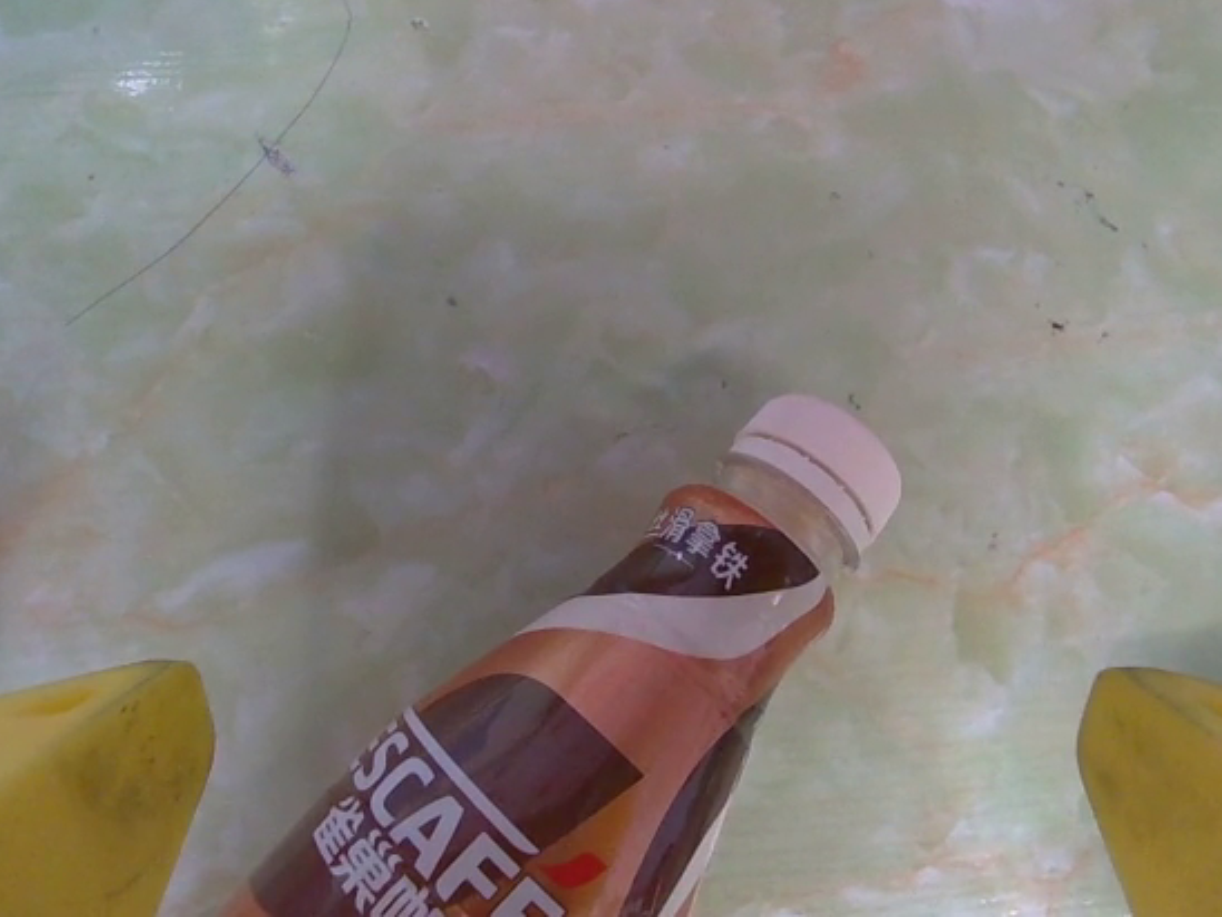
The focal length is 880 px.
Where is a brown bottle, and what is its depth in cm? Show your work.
Location: (560, 782)
Endpoints: (516, 635), (707, 862)
Apparent span = √((707 − 516)² + (862 − 635)²) = 297 px
True span ≈ 4.5 cm
Distance from the camera = focal length × true span / apparent span = 880 × 4.5 / 297 = 13.3 cm
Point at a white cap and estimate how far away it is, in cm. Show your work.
Location: (808, 438)
Endpoints: (762, 410), (892, 511)
Apparent span = √((892 − 762)² + (511 − 410)²) = 165 px
True span ≈ 3.0 cm
Distance from the camera = focal length × true span / apparent span = 880 × 3.0 / 165 = 16.0 cm
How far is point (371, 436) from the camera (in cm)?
18.1
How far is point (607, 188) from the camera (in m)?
0.197
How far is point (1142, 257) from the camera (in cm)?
20.8
